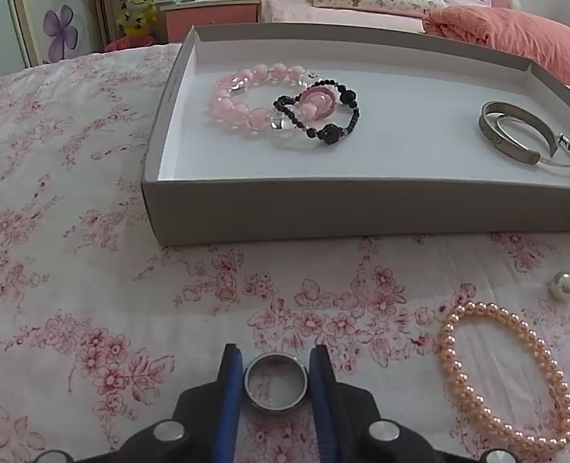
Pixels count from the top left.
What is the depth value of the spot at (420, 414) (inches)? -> 4.5
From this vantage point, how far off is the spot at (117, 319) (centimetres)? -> 13.4
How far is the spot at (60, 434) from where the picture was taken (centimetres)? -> 10.1
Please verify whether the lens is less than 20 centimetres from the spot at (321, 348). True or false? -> true
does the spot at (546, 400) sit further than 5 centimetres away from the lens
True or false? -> true
